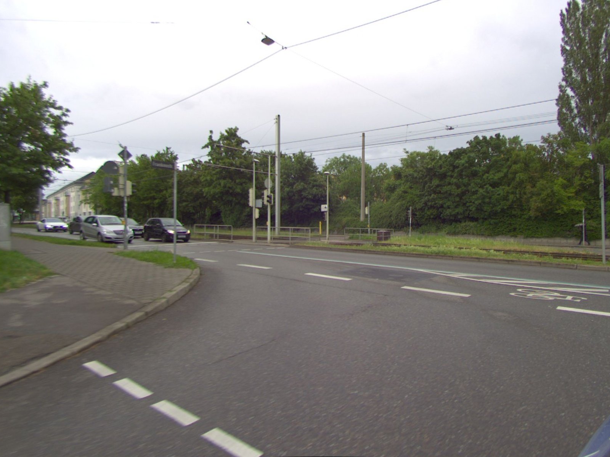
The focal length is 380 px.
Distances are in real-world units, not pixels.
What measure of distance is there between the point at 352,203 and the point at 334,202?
265 cm

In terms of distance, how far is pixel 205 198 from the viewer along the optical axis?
4527 cm

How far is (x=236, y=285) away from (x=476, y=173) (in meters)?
36.2

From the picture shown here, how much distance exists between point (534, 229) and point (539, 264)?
25676 millimetres

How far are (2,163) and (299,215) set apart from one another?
31.9 meters

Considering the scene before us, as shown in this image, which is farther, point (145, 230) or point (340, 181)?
point (340, 181)

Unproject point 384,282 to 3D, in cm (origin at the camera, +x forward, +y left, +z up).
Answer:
(899, -191, -124)

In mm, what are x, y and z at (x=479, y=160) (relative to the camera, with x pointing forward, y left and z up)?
(36727, -17346, 6458)

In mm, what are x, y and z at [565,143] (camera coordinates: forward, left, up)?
(34010, -24162, 7627)

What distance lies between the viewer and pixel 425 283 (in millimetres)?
8709

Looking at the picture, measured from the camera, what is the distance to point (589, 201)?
3063cm

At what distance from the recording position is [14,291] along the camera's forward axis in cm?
701

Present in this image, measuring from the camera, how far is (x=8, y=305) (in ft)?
19.5

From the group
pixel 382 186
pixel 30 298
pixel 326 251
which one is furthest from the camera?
pixel 382 186

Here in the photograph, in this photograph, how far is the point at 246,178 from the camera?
41741 mm

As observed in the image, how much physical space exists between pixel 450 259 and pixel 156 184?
1847 inches

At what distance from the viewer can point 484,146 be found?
36921mm

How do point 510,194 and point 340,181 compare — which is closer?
point 510,194

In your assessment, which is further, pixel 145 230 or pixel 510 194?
pixel 510 194

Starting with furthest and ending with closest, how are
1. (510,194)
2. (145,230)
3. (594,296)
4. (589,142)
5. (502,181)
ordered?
(502,181)
(510,194)
(589,142)
(145,230)
(594,296)

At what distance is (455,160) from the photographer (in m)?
38.8

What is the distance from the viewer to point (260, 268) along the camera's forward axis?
1112 cm

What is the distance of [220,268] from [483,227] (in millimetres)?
32722
